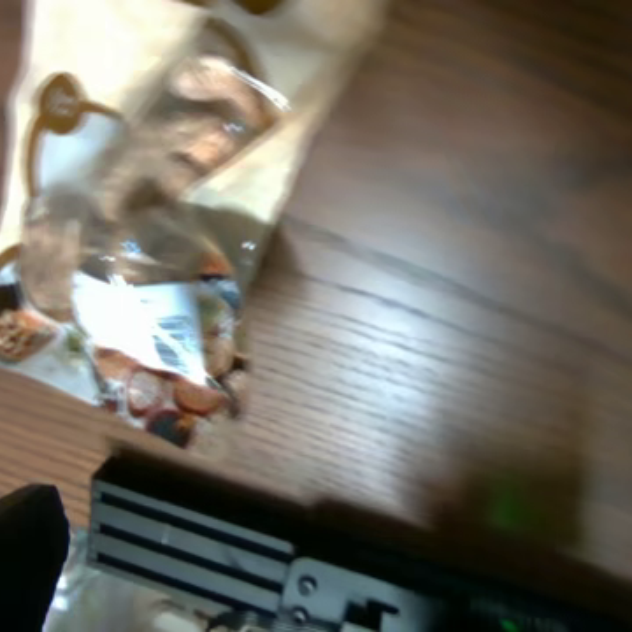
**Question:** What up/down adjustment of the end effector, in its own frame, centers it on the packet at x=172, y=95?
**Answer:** up: 0.056 m

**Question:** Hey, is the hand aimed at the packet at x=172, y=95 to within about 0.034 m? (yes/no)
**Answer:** no

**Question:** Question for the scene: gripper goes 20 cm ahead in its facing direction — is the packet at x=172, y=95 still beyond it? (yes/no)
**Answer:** no

